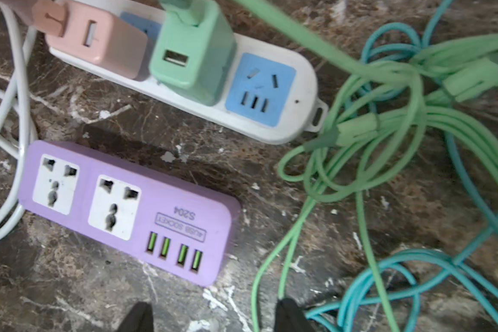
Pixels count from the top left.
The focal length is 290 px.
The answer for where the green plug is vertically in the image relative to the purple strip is up.
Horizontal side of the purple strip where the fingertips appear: right
